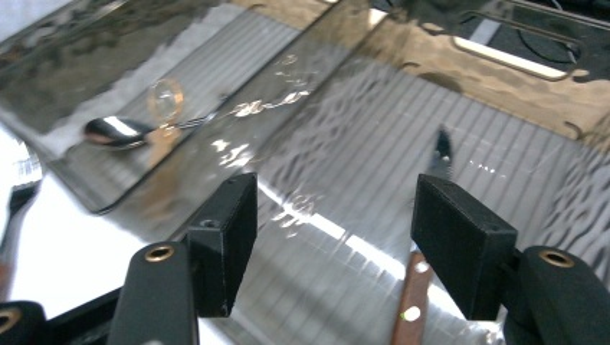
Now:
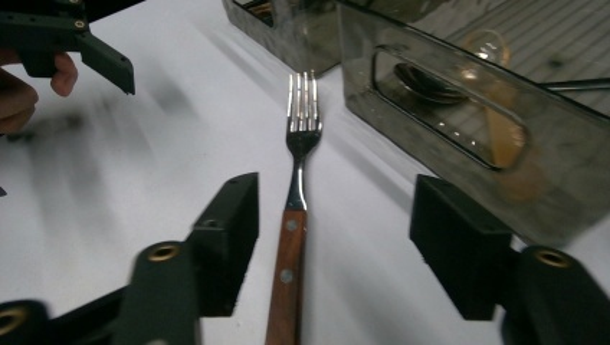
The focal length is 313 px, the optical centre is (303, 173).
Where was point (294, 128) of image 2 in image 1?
[14, 188]
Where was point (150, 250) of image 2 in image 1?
on the gripper
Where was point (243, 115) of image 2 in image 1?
out of view
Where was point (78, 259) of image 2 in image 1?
out of view
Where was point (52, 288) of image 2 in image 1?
out of view
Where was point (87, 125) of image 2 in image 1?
out of view
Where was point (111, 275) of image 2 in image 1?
out of view
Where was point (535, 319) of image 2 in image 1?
on the gripper
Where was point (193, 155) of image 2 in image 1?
out of view
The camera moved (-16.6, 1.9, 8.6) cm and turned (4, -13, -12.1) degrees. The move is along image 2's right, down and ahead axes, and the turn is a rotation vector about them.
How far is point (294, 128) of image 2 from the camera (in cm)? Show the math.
In image 1: (14, 188)
Lens distortion: small
Without the rotation = (14, 188) rotated by (-4, 13, 12.1) degrees = (125, 161)
Parallax in x = 125 - 294 = -169 px
Pixels from centre = 125 - 303 = -178 px
Depth = (focal length * move right - pixels from centre * move ahead) / parallax = (313 * (-16.6) - (-178) * 8.6) / (-169) = (-5195.8 - (-1530.8)) / (-169) = -3665 / (-169) = 21.7 cm
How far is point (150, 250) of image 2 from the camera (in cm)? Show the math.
In image 1: it moves with the camera, so can't triangulate
Estimated depth ≈ 6.7 cm
